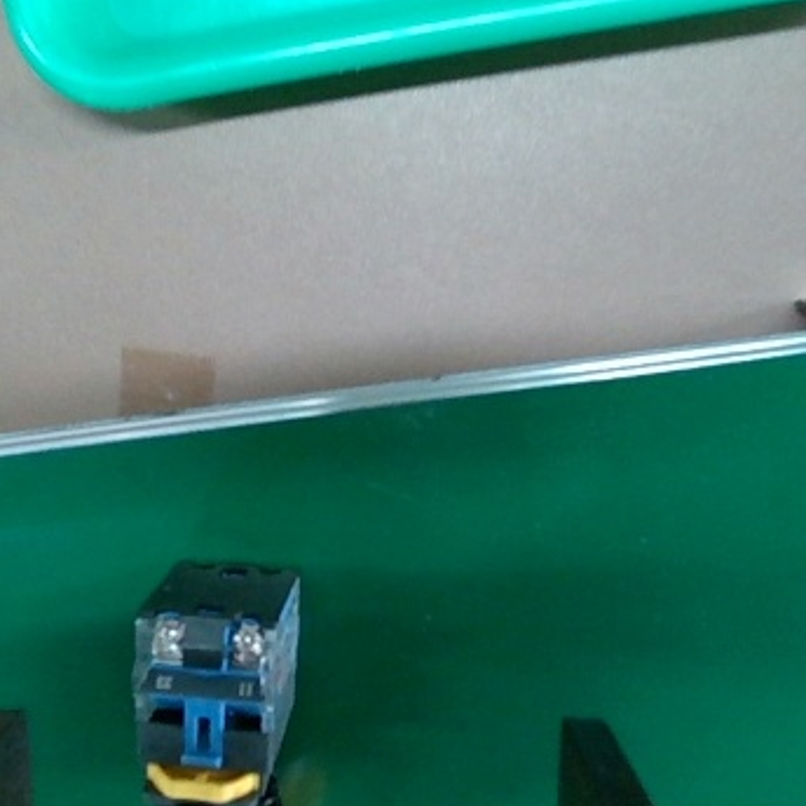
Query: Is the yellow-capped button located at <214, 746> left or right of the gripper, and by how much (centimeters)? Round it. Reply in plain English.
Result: In the left-right direction, the yellow-capped button located at <214, 746> is displaced from the claw by 2 cm to the left.
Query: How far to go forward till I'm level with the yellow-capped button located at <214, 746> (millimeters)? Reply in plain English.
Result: In the pointing direction, the distance still to close between the jaws and the yellow-capped button located at <214, 746> is 12 mm.
